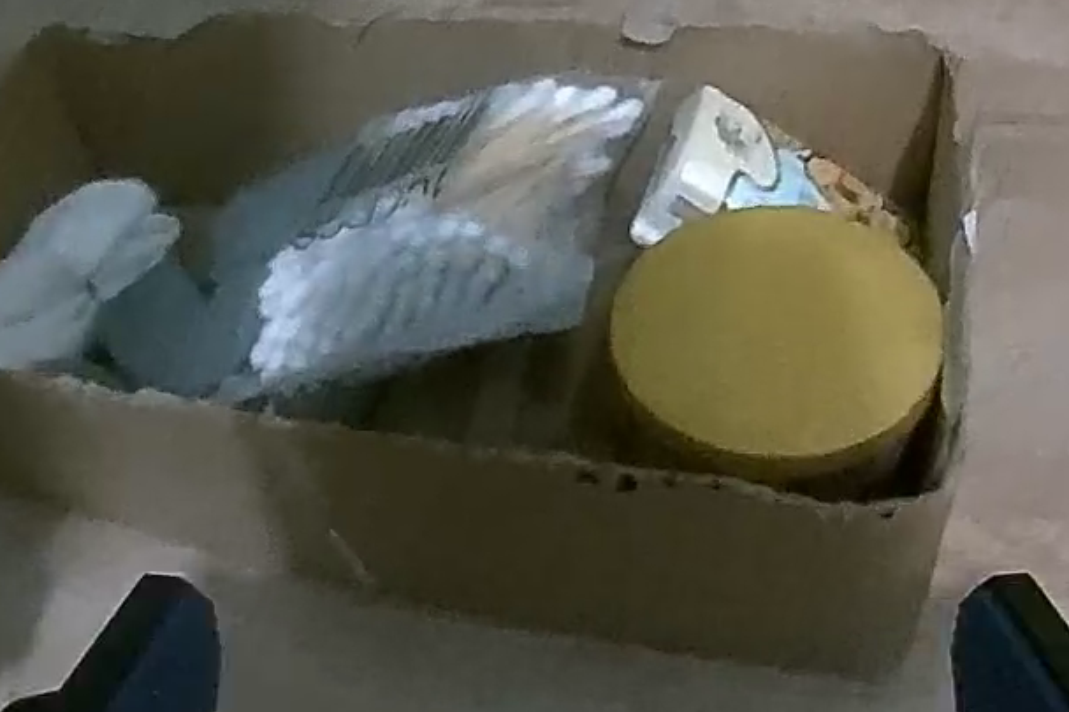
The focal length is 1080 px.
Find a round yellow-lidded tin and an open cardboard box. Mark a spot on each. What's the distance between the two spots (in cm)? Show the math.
Round yellow-lidded tin: pixel (778, 343), depth ≈ 17.4 cm
Open cardboard box: pixel (426, 528), depth ≈ 18.7 cm
Gap across the image ≈ 6.8 cm
Depth gap = 18.7 − 17.4 = 1.3 cm
Distance = √(gap across the image² + depth gap²) = √(6.8² + 1.3²) = 6.9 cm
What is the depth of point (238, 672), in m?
0.213
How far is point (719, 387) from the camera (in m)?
0.169
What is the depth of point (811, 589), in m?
0.171
